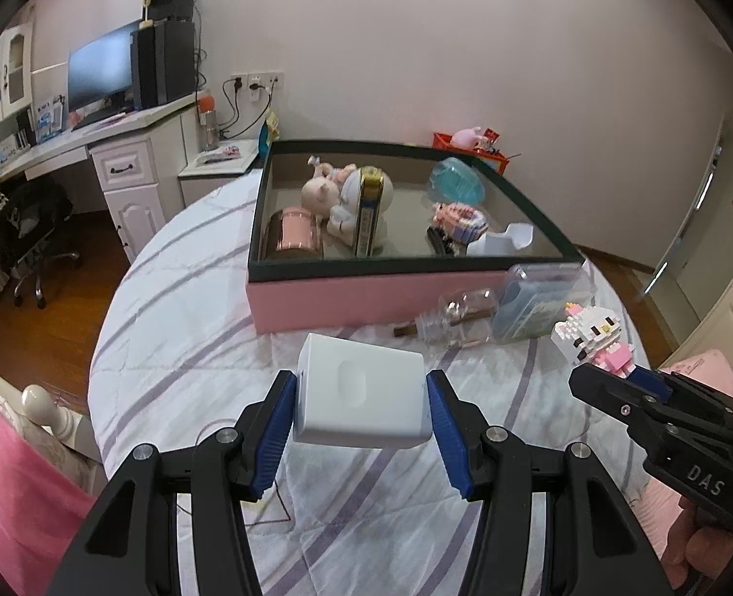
[request] From this vantage point, how far off is the surface at (225,541)?
[reply] I'd say 0.039 metres.
[request] I want to know how far the surface at (591,200) is from the camera.
[reply] I'd estimate 1.527 metres.
[request] Identify whichever of the surface at (257,525) and the surface at (271,130) lies farther from the camera.
[reply] My answer is the surface at (271,130).
[request] Tell me whether the surface at (307,196) is closer to the camera than the surface at (209,315). True or false?
[reply] False
[request] depth of the surface at (127,280)
[reply] About 0.204 metres.
[request] How far are the surface at (257,525) and the surface at (127,280) from each other?
[reply] ~0.227 metres
